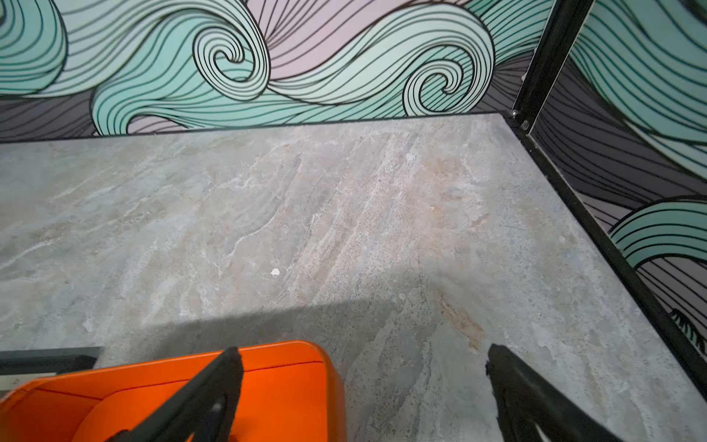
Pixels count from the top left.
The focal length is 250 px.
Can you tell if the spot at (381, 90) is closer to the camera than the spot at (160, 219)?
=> no
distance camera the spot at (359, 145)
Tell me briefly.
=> Around 363 mm.
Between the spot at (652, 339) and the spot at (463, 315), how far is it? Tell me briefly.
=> Around 139 mm.
